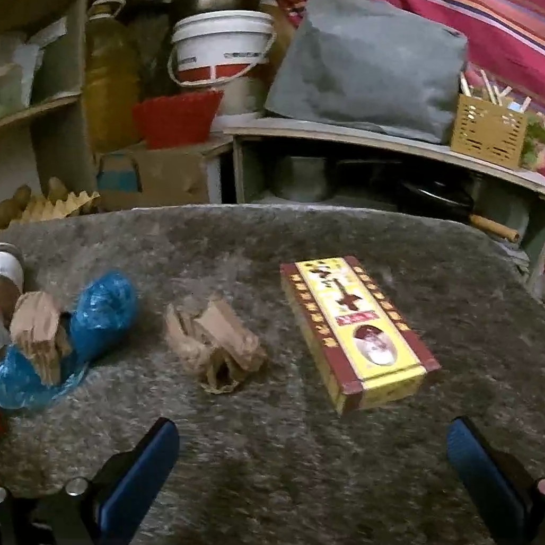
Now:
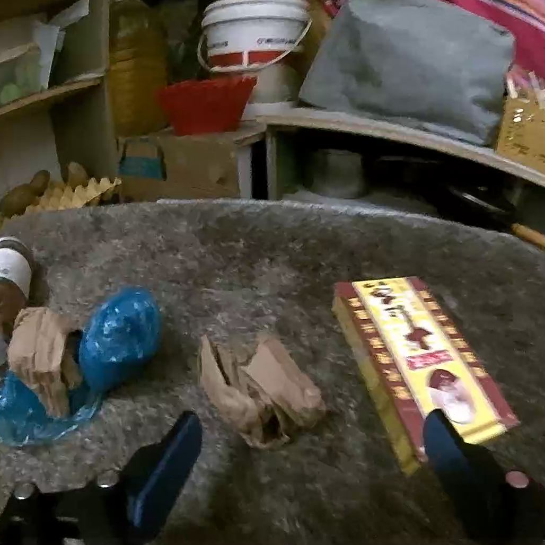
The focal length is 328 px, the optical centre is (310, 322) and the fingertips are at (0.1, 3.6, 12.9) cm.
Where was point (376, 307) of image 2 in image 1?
[314, 280]
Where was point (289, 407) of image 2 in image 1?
[233, 351]
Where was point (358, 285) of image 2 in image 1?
[300, 264]
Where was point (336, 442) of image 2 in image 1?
[278, 387]
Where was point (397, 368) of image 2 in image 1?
[328, 324]
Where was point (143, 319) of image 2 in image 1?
[122, 295]
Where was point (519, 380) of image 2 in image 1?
[449, 338]
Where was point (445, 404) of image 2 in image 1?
[369, 351]
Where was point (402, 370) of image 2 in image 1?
[332, 326]
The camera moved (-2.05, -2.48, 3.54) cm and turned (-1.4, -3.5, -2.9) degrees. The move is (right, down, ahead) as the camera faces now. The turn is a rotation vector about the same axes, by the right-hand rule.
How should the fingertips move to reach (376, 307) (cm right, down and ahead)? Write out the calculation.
In image 1: (314, 280)
Lens distortion: small
Corrected for the turn = (314, 280) rotated by (1.4, 3.5, 2.9) degrees = (336, 272)
Shift in x = 336 - 376 = -40 px
Pixels from centre = 336 - 310 = 26 px
Depth = (focal length × move right - pixels from centre × move ahead) / shift = (328 × (-2.05) - 26 × 3.54) / (-40) = (-672.4 - 92.04) / (-40) = -764.44 / (-40) = 19.1 cm
Right of the camera = (x - centre x) × depth / focal length = (376 - 310) × 19.1 / 328 = 3.8 cm
Down from the camera = (y - centre y) × depth / focal length = (307 - 322) × 19.1 / 328 = -0.9 cm
Offset = (right, down, depth) - fingertips = (3.8, -0.9, 19.1) - (0.1, 3.6, 12.9) = (3.7, -4.5, 6.2) cm
Between the fingers? no
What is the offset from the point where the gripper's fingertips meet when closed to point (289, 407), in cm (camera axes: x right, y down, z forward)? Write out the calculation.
In image 1: (233, 351)
Lens distortion: small
Corrected for the turn = (233, 351) rotated by (1.4, 3.5, 2.9) degrees = (253, 339)
Shift in y = 339 - 407 = -68 px
Pixels from centre = 339 - 322 = 17 px
Depth = (focal length × move down - pixels from centre × move ahead) / shift = (328 × (-2.48) - 17 × 3.54) / (-68) = (-813.44 - 60.18) / (-68) = -873.62 / (-68) = 12.8 cm
Right of the camera = (x - centre x) × depth / focal length = (289 - 310) × 12.8 / 328 = -0.8 cm
Down from the camera = (y - centre y) × depth / focal length = (407 - 322) × 12.8 / 328 = 3.3 cm
Offset = (right, down, depth) - fingertips = (-0.8, 3.3, 12.8) - (0.1, 3.6, 12.9) = (-0.9, -0.3, -0.1) cm
Between the fingers? yes
